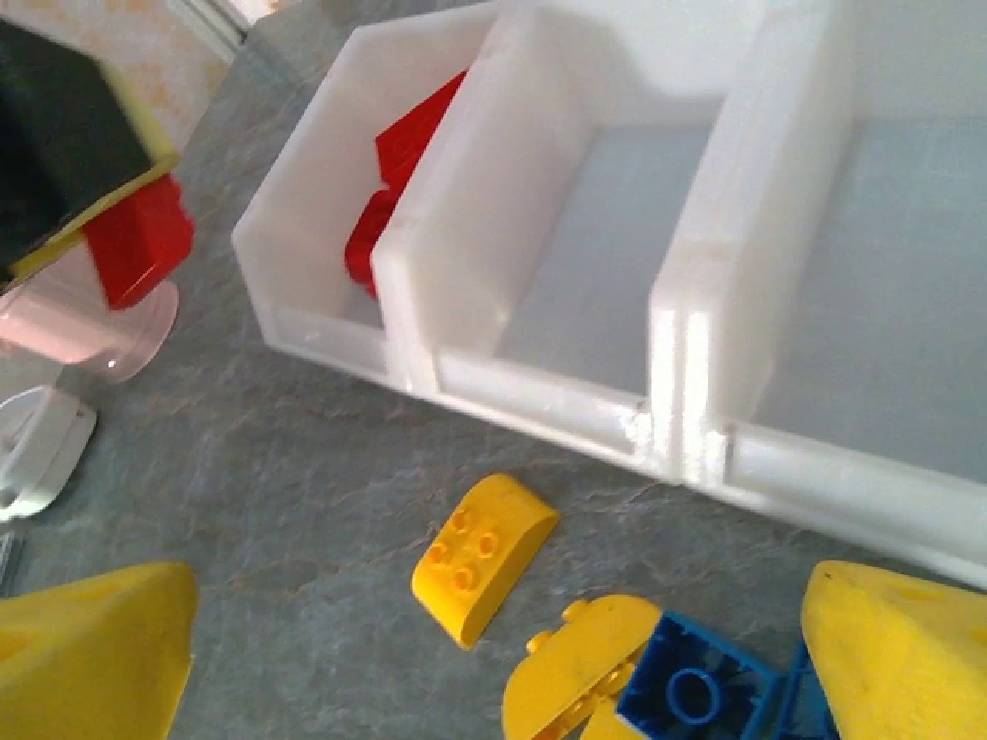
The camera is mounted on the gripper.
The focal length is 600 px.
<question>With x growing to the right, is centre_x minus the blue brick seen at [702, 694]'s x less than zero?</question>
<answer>Yes.</answer>
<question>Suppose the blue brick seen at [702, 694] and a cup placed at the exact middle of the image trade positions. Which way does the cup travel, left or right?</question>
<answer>Right.</answer>
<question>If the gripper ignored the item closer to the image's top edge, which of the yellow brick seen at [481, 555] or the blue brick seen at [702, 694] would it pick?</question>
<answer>The blue brick.</answer>
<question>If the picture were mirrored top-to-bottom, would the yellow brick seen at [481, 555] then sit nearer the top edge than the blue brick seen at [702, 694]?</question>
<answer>No.</answer>
